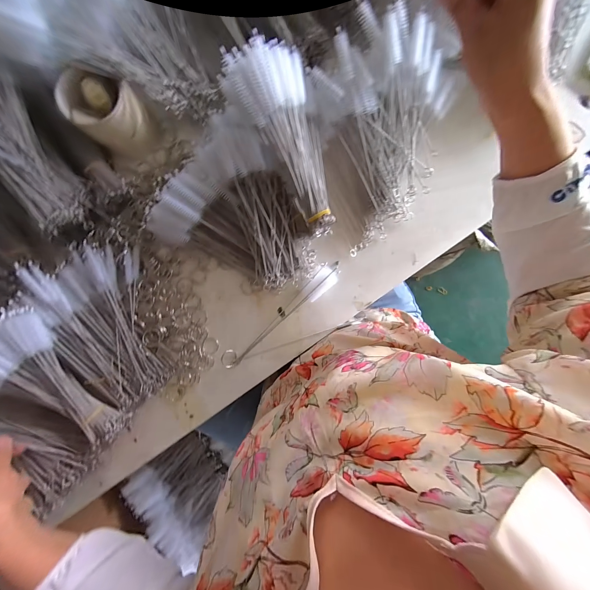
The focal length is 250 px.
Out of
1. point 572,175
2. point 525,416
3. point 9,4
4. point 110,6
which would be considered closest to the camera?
point 525,416

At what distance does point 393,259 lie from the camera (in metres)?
0.382

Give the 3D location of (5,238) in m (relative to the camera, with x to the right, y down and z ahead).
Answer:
(-0.382, -0.075, 0.332)

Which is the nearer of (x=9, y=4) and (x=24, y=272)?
(x=9, y=4)

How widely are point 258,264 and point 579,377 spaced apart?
0.311 m

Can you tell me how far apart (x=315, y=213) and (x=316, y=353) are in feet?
0.608

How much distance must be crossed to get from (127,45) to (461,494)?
51.6 centimetres

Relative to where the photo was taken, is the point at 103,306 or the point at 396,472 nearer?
the point at 396,472

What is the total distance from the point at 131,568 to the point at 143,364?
0.232 meters

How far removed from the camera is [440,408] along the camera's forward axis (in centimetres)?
17.8

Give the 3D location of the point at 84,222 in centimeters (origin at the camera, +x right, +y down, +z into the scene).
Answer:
(-28.2, -9.7, 33.8)

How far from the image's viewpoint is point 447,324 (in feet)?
3.645

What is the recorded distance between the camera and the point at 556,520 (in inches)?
4.29

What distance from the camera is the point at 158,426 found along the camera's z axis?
1.264ft

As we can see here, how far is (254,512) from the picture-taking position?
8.28 inches

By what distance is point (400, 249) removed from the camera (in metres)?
0.380

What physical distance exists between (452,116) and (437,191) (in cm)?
10.1

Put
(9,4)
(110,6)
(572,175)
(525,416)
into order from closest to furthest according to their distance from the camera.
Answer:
(525,416)
(572,175)
(9,4)
(110,6)

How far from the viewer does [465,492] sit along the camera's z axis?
0.134 meters

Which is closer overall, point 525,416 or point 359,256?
point 525,416

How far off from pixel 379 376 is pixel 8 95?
502mm

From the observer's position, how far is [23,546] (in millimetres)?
286

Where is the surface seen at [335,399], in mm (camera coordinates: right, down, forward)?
(35, 91, 220)
